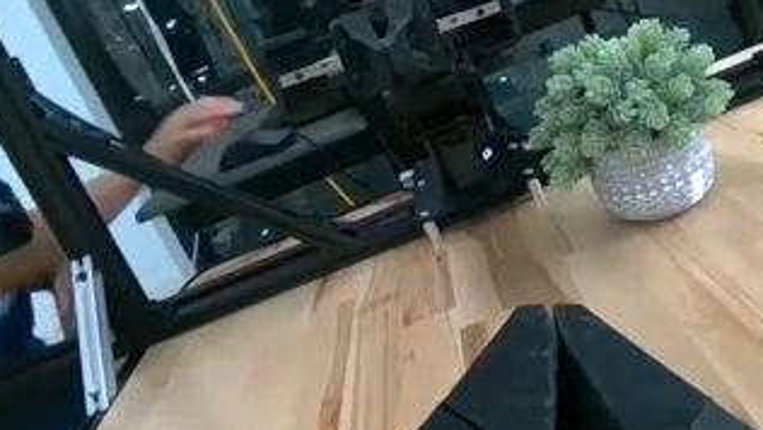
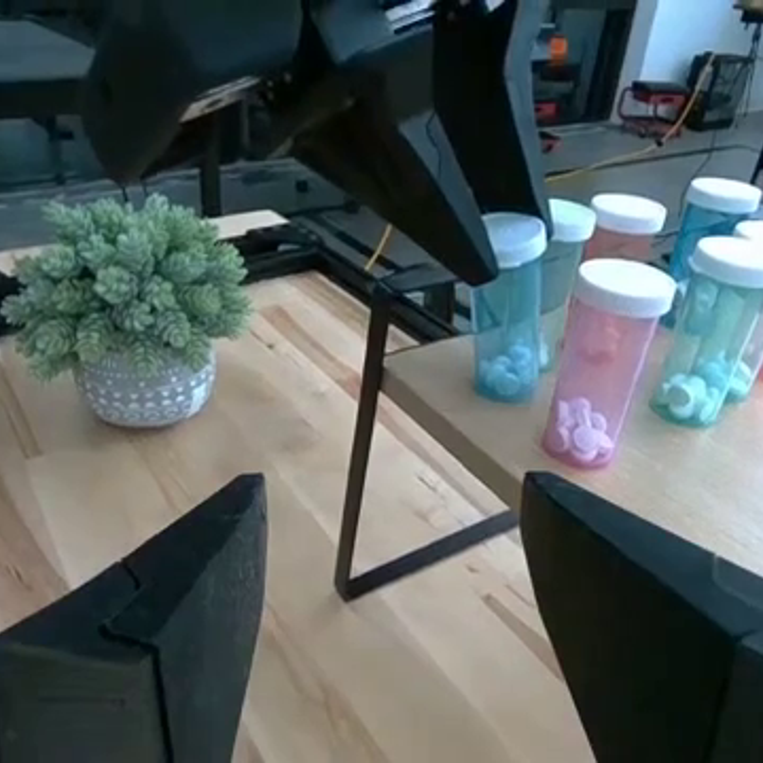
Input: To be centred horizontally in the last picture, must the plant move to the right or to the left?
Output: Right
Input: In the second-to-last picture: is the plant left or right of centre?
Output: Right
